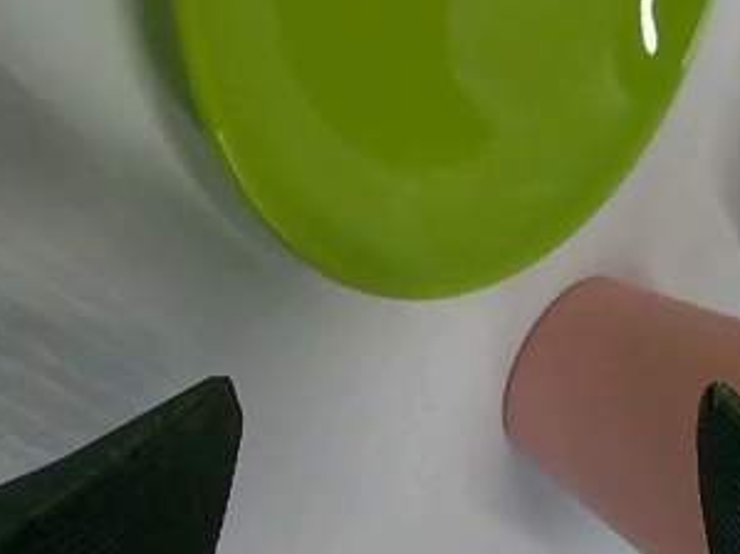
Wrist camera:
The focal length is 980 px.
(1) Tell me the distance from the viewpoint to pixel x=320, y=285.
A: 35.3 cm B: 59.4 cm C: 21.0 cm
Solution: C: 21.0 cm
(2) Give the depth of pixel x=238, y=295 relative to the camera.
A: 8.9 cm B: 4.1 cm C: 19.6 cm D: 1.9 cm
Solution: C: 19.6 cm
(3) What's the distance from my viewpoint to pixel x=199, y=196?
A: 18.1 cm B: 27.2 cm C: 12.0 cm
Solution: A: 18.1 cm
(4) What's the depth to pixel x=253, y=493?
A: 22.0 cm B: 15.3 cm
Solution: A: 22.0 cm
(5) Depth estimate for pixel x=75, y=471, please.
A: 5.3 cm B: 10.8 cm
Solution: B: 10.8 cm
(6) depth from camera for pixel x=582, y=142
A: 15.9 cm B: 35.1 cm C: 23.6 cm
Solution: C: 23.6 cm
